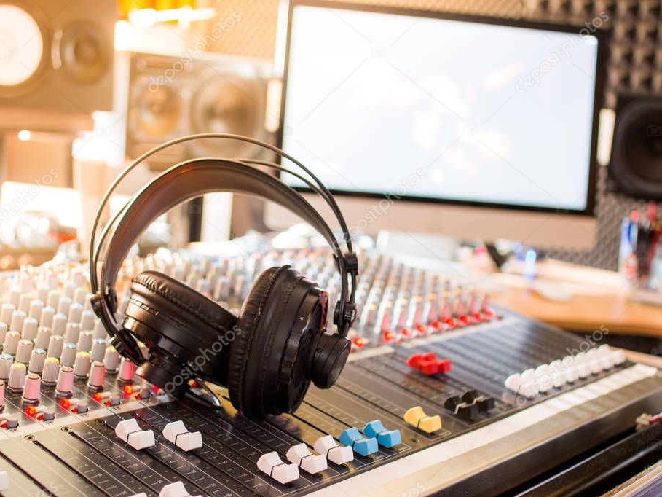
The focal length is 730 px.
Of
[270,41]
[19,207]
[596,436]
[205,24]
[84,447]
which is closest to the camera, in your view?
[84,447]

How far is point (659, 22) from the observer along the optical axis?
2881 millimetres

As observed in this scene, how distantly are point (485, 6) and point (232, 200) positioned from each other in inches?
64.2

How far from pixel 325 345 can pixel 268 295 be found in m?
0.08

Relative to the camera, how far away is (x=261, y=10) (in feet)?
11.2

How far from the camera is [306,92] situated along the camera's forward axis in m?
1.52

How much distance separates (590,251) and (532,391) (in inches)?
88.5

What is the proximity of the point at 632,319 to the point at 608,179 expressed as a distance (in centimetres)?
51

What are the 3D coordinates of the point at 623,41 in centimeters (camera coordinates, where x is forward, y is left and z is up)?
(294, -118, 84)

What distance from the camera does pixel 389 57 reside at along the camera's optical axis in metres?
1.54

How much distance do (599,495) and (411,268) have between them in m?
0.67

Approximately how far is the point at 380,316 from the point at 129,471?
0.55 m

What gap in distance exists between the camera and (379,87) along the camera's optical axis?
154cm

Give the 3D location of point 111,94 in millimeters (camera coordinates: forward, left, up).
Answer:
(1234, 370, 260)

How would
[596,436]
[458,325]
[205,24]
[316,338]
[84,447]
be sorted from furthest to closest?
[205,24], [458,325], [596,436], [316,338], [84,447]

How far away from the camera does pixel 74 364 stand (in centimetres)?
75

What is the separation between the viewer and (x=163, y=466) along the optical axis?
620mm

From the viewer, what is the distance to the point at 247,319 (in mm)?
694

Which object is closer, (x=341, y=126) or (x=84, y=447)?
(x=84, y=447)

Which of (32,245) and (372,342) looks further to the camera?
(32,245)

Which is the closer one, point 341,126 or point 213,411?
point 213,411

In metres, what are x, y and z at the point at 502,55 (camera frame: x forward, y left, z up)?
(1.61, -0.38, 0.43)

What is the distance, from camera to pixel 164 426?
2.22 ft
